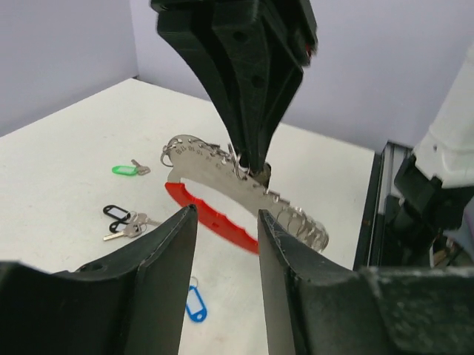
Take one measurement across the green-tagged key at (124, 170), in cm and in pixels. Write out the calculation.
Physical span ~ 4.6 cm
Endpoints: (112, 170), (137, 170)
Span in the image = 137 - 112 = 25 px
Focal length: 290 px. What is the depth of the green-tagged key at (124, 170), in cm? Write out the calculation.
Depth = focal length * physical span / span in the image = 290 * 4.6 / 25 = 53.4 cm
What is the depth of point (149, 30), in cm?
79.9
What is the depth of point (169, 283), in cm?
9.6
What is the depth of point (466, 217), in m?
0.525
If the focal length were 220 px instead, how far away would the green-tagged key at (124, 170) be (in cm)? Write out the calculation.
Depth = focal length * physical span / span in the image = 220 * 4.6 / 25 = 40.5 cm
